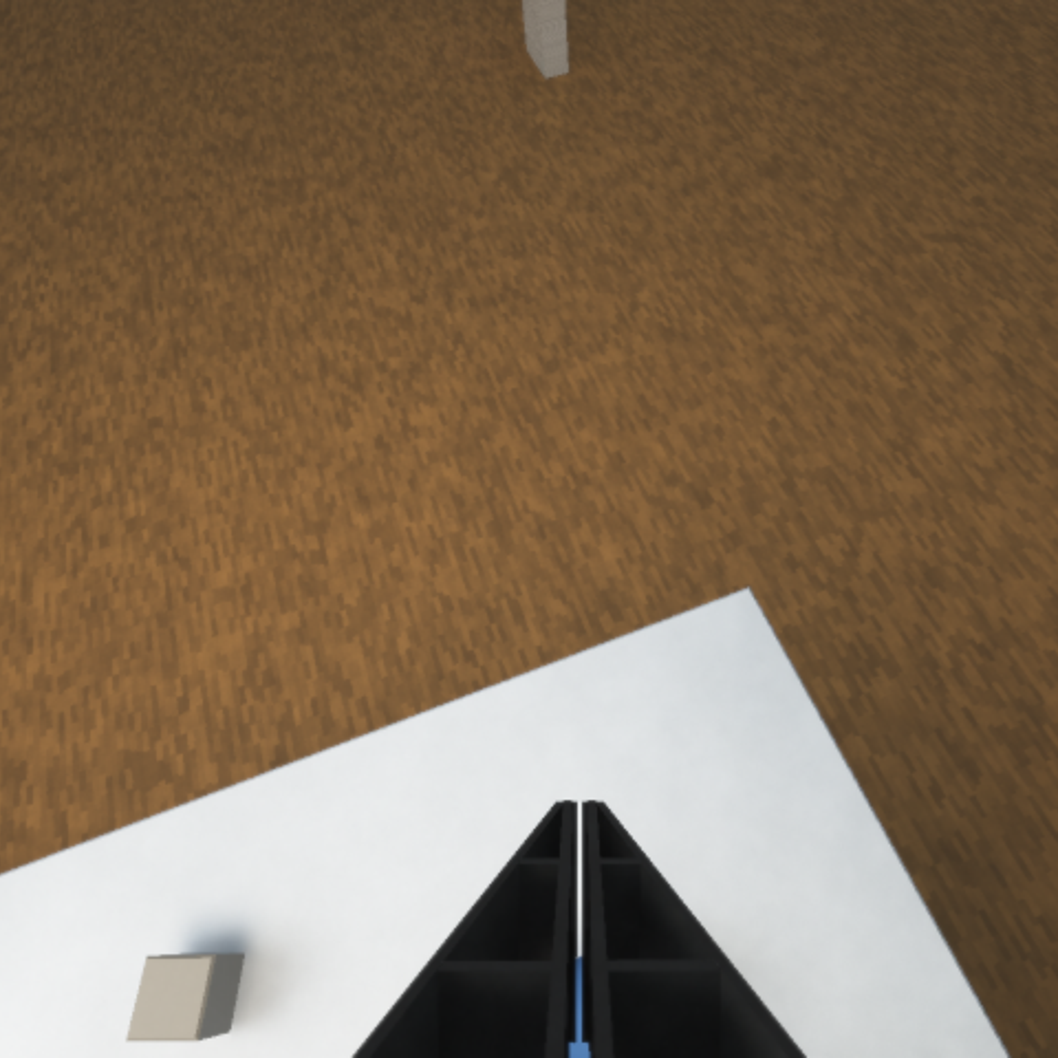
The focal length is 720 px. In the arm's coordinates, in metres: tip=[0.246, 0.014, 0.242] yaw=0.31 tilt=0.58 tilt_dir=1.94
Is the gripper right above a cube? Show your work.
Cube: at (186, 997)
Spot straight below the gripper: (602, 901)
Offset right in the picture: about -0.192 m
Offset up in the picture: about -0.040 m
Picture right, in the arm's axes = (cos(yaw), sin(yaw)) = (cos(0.31), sin(0.31)) = (0.952, 0.305)
Picture up, in the arm's axes = (-sin(yaw), cos(yaw)) = (-0.305, 0.952)
Move = offset right * picture right + offset up * picture up = -0.192 * (0.952, 0.305) + (-0.040) * (-0.305, 0.952) = (-0.171, -0.097) m
New position = tip + move = (0.246, 0.014) + (-0.171, -0.097) = (0.075, -0.083) m
Length of the move = sqrt((-0.171)^2 + (-0.097)^2) = 0.197 m
Lined up (within 0.02 m)? 0.197 >= 0.02, so no
